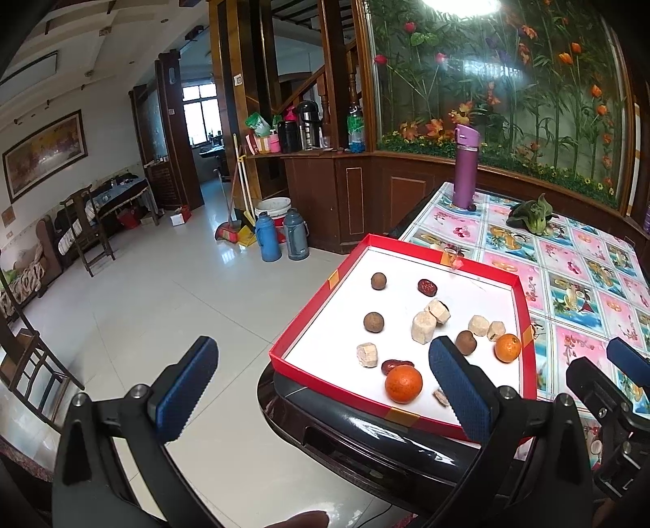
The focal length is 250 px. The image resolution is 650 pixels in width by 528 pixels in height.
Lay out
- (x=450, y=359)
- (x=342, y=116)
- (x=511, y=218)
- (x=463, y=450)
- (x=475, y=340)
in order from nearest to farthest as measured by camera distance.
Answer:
(x=450, y=359), (x=463, y=450), (x=475, y=340), (x=511, y=218), (x=342, y=116)

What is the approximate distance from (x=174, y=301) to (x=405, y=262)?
161.8 cm

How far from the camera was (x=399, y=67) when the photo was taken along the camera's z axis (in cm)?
105.4

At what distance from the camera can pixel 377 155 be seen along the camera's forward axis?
4.500ft

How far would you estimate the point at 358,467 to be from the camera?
0.163 metres

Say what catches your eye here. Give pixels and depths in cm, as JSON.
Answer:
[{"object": "shallow red tray", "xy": [308, 312], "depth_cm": 26.8}]

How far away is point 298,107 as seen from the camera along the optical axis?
1.565 meters

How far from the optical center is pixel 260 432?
0.794m

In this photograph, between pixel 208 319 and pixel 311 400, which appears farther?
pixel 208 319

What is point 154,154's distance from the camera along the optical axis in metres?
3.252

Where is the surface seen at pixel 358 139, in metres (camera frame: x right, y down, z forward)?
(0.222, -0.782, 1.370)

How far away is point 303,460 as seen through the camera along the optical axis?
69.8cm

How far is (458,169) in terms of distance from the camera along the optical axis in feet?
1.731

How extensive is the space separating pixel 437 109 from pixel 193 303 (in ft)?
6.226

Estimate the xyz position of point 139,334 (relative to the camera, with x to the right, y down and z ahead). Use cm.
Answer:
(-116.2, 42.3, 123.6)

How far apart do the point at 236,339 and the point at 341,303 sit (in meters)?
1.065

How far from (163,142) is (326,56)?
10.026 ft

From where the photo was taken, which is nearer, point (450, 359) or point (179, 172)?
point (450, 359)
